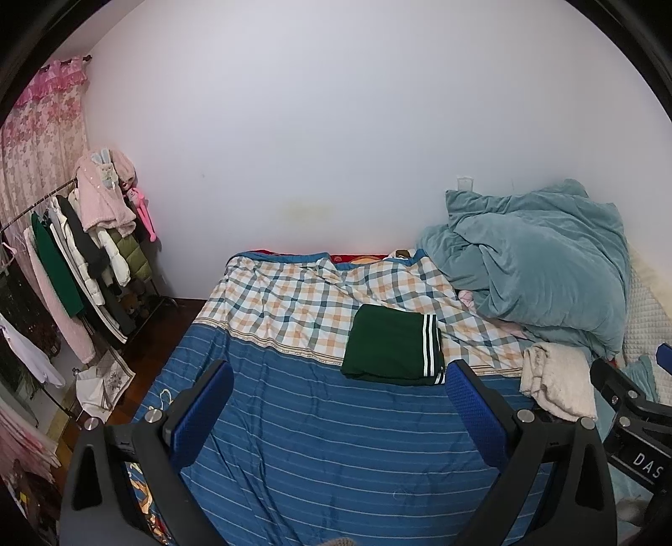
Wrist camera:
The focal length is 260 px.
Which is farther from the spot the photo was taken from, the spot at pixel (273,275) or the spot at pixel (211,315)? The spot at pixel (273,275)
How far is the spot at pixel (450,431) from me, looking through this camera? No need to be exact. About 60 cm
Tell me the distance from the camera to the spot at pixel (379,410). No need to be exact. About 69 cm
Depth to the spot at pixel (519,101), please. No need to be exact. About 74 cm
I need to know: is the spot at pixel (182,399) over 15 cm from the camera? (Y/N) N
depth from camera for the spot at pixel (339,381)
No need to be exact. About 79 cm
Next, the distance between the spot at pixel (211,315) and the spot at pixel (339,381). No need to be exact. About 64 cm
